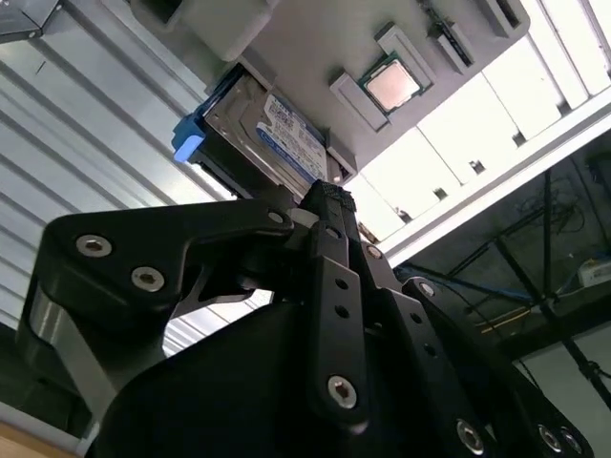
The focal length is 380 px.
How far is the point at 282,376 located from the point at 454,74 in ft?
0.956

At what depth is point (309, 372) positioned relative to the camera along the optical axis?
65 mm

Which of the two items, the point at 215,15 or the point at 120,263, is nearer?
the point at 120,263

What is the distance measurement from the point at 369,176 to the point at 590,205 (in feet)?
4.256

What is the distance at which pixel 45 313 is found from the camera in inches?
2.87

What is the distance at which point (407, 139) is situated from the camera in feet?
1.089

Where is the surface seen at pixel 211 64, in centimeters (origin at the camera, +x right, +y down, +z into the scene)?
(-7.2, -12.8, 29.5)

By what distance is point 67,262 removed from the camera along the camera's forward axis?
6.7cm

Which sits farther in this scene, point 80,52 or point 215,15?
point 80,52

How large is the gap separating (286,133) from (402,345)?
0.185 m

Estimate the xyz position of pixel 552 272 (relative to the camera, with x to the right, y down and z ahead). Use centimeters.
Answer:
(94.7, 17.2, 142.9)

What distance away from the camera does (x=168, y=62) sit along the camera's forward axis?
0.302 m

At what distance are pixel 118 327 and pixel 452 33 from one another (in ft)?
0.901

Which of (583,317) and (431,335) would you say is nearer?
(431,335)

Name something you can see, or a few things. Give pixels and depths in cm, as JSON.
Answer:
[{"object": "disk", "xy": [278, 134], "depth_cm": 23.0}, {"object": "processor chip", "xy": [391, 86], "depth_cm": 29.1}]

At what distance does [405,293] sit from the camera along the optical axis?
11.7cm

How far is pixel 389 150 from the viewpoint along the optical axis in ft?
1.108

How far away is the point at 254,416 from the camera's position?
0.202 ft
